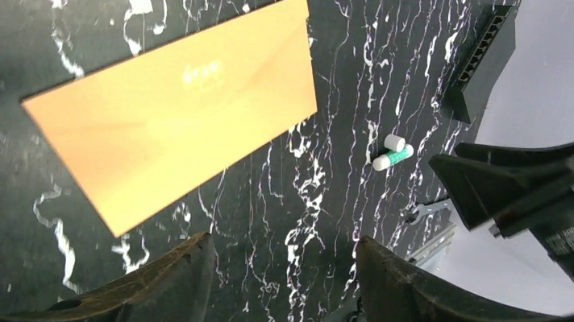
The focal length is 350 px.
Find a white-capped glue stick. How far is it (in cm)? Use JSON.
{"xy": [386, 160], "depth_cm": 47.0}
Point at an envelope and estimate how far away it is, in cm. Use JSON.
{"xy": [151, 124], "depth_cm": 24.4}
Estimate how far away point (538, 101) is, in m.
0.662
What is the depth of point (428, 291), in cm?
8.3
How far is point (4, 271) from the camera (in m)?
0.218
